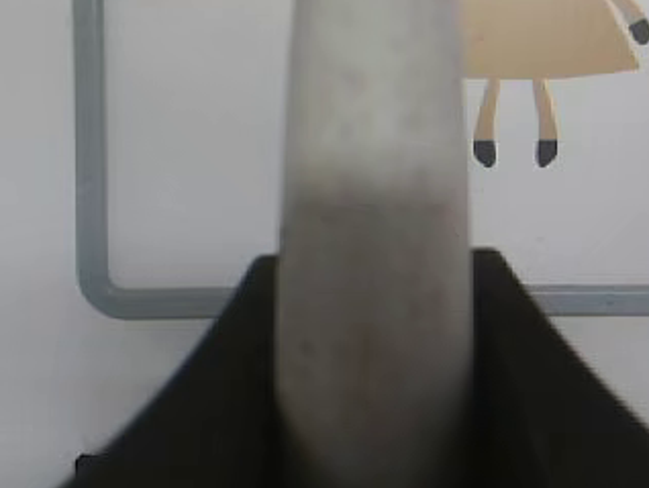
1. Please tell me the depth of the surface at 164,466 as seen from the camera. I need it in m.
0.080
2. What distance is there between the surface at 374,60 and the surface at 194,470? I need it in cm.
3.6
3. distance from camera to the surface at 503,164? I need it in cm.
25.0
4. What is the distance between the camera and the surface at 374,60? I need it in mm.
83
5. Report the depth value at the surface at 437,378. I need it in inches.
3.5
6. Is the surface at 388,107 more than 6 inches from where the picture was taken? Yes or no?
no
